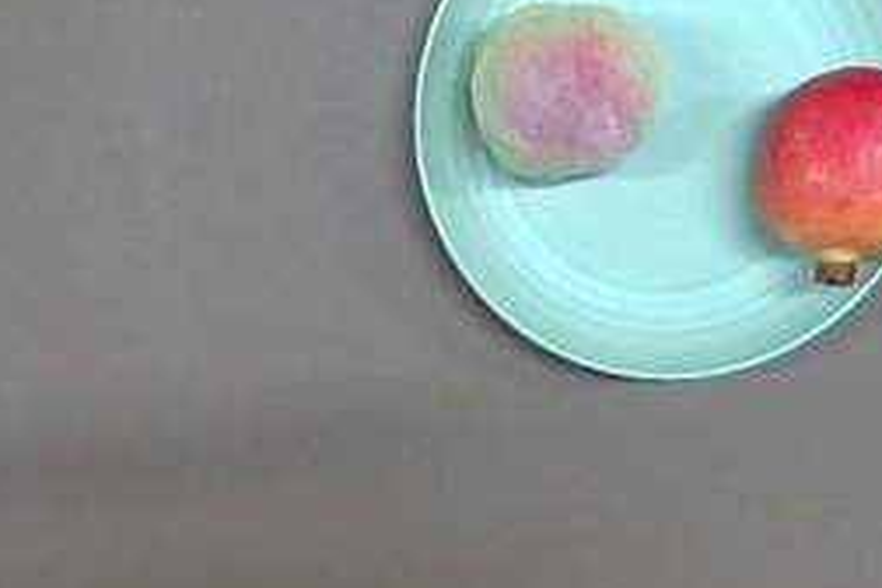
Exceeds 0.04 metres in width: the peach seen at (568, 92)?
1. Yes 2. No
1. Yes

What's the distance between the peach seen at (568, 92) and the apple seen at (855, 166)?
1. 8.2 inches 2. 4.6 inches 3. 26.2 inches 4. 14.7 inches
2. 4.6 inches

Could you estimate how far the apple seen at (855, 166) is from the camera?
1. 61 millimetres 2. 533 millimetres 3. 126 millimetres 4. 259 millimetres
2. 533 millimetres

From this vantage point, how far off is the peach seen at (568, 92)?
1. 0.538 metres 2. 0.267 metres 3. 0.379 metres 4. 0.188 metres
1. 0.538 metres

